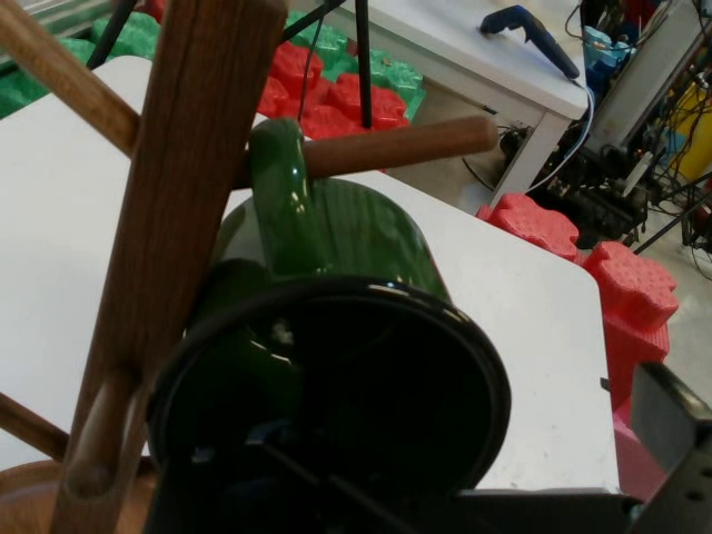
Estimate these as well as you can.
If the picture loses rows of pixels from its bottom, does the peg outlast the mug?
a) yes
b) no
a)
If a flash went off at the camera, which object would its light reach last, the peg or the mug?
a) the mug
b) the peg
a)
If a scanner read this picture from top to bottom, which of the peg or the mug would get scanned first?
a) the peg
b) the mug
a)
